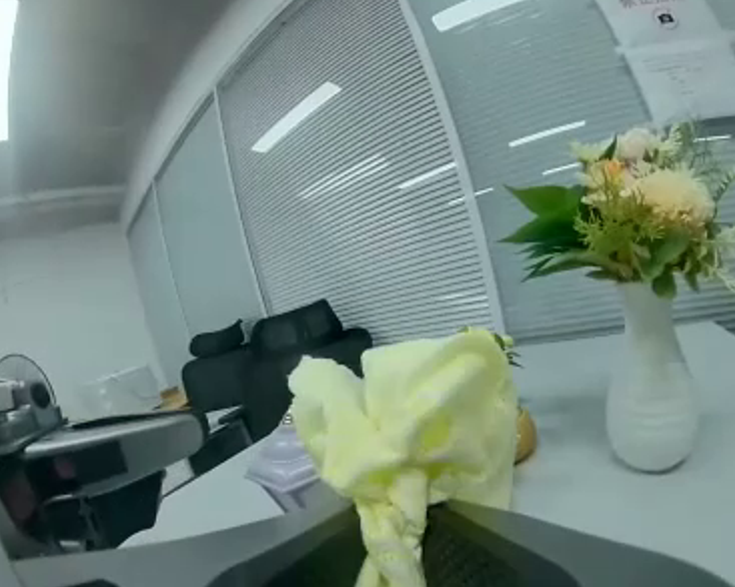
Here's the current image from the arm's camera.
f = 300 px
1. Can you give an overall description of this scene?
A crumpled pale yellow item is held up close to the camera above a white table in an office-like room. A vase of flowers stands on the right, and black chairs are on the left. Behind them is a wall of glass panels, some with horizontal blinds.
2. is the camera less than 2 in away from the crumpled tuft near (411, 421)
nope
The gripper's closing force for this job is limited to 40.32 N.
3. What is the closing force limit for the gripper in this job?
40.32 N
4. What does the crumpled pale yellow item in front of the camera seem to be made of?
Soft cloth or tissue-like material
